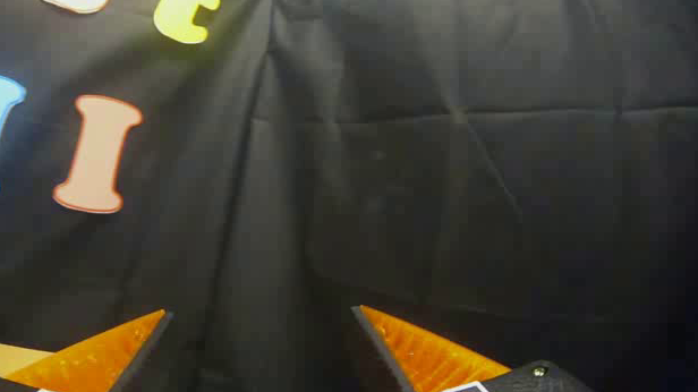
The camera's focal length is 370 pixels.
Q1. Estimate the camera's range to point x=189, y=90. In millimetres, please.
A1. about 827 mm

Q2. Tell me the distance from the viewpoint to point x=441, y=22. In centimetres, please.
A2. about 71.7 cm

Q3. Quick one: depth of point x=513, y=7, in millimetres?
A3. about 603 mm

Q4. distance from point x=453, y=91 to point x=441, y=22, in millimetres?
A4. about 198 mm

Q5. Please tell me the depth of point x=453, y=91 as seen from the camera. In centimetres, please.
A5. about 69.6 cm

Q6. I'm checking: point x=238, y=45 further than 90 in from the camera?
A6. no

